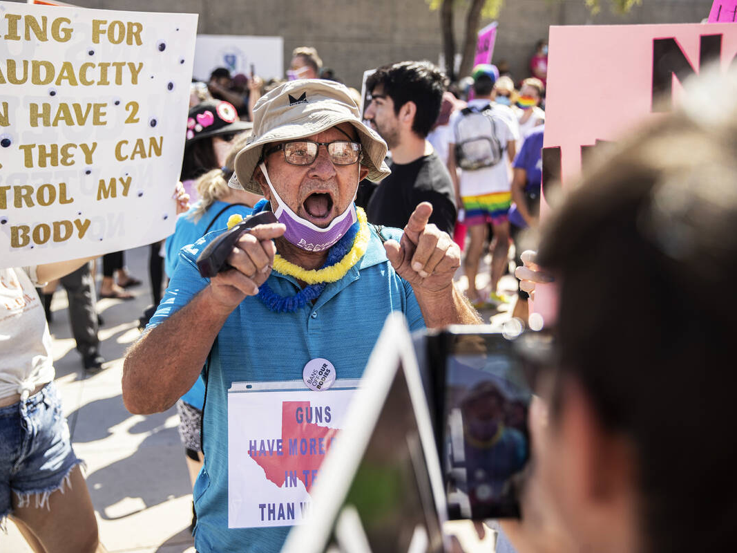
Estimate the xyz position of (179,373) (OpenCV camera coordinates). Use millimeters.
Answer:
(-469, 241, 1679)

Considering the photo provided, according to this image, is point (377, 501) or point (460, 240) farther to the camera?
point (460, 240)

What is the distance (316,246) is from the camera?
195cm

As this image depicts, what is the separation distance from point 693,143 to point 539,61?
21465 mm

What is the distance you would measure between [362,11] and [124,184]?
19.3 m

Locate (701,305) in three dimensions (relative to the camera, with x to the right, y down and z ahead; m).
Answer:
(0.23, 0.02, 0.47)

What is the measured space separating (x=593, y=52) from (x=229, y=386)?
4.54ft

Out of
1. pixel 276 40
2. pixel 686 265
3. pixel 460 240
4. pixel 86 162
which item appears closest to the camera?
pixel 686 265

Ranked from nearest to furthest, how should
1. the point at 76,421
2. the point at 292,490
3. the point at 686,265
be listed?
the point at 686,265 < the point at 292,490 < the point at 76,421

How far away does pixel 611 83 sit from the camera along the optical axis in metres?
1.94

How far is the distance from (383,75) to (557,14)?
20040 millimetres

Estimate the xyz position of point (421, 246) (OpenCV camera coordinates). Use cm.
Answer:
(12, -7, 156)

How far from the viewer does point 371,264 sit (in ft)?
6.27

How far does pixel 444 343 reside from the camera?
87 centimetres

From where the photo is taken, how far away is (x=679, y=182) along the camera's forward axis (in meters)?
0.49

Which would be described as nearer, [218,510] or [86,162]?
[218,510]

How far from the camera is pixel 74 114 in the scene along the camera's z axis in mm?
2176

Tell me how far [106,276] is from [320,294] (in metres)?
6.24

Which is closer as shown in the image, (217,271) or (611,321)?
(611,321)

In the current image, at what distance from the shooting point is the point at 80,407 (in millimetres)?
4821

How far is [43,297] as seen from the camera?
18.7ft

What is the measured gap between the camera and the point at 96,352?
5.53 meters

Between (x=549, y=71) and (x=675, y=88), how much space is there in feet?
1.18
